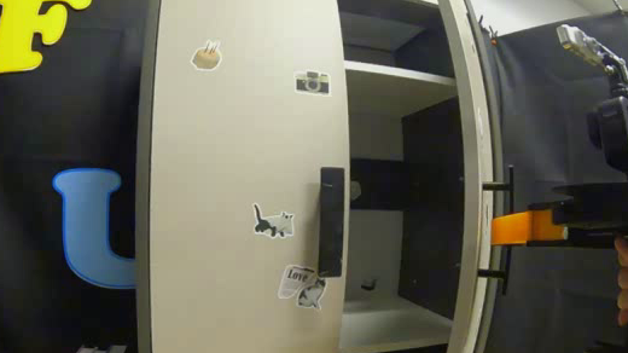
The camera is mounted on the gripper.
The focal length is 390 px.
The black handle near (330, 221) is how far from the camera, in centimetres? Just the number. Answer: 46.5
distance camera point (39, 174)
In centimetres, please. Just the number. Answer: 72.8
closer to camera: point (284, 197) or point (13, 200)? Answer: point (284, 197)
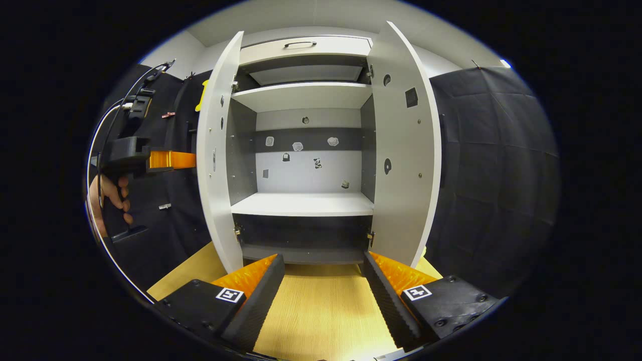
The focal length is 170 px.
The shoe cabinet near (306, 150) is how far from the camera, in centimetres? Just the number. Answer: 69.9
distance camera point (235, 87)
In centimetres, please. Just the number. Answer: 40.8
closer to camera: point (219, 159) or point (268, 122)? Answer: point (219, 159)
